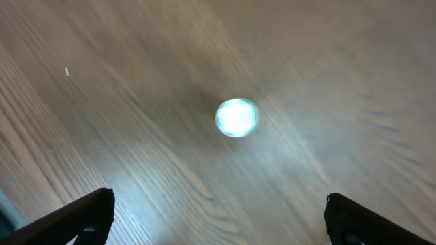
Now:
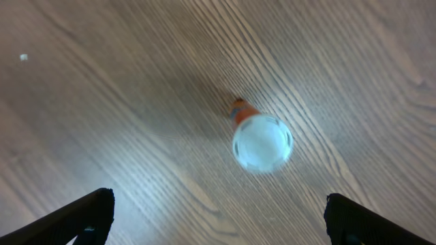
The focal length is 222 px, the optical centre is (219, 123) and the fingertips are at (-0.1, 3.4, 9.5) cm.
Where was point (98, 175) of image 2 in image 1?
[115, 165]
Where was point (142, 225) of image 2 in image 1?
[148, 210]
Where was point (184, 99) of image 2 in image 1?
[186, 105]
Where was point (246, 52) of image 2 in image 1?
[237, 69]
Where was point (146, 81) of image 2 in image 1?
[157, 91]
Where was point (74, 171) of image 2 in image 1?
[96, 161]
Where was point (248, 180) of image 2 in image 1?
[236, 170]
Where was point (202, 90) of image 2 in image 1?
[203, 99]
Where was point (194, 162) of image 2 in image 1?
[192, 155]
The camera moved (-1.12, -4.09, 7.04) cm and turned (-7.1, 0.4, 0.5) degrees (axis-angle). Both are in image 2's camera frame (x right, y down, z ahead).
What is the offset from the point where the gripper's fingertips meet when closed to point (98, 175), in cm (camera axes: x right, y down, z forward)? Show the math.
Match in image 1: (115, 165)
Lens distortion: small
With the camera's turn undone = (115, 165) rotated by (7.1, -0.4, -0.5) degrees = (115, 138)
Shift in y = 138 - 175 = -37 px
Pixels from centre = 138 - 123 = 15 px
Depth = (focal length · move down - pixels from centre · move ahead) / shift = (222 · (-4.09) - 15 · 7.04) / (-37) = (-907.98 - 105.6) / (-37) = -1013.58 / (-37) = 27.4 cm
Right of the camera ≈ -15.1 cm
Down from the camera ≈ 6.5 cm
From the fingertips = (right, down, depth) - fingertips = (-15.1, 6.5, 27.4) - (-0.1, 3.4, 9.5) = (-15.0, 3.1, 17.9) cm
Between the fingers? no
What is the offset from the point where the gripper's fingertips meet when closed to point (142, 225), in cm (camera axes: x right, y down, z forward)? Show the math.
Match in image 1: (148, 210)
Lens distortion: small
With the camera's turn undone = (148, 210) rotated by (7.1, -0.4, -0.5) degrees = (150, 180)
Shift in y = 180 - 225 = -45 px
Pixels from centre = 180 - 123 = 57 px
Depth = (focal length · move down - pixels from centre · move ahead) / shift = (222 · (-4.09) - 57 · 7.04) / (-45) = (-907.98 - 401.28) / (-45) = -1309.26 / (-45) = 29.1 cm
Right of the camera ≈ -10.2 cm
Down from the camera ≈ 13.6 cm
From the fingertips = (right, down, depth) - fingertips = (-10.2, 13.6, 29.1) - (-0.1, 3.4, 9.5) = (-10.1, 10.2, 19.6) cm
Between the fingers? no
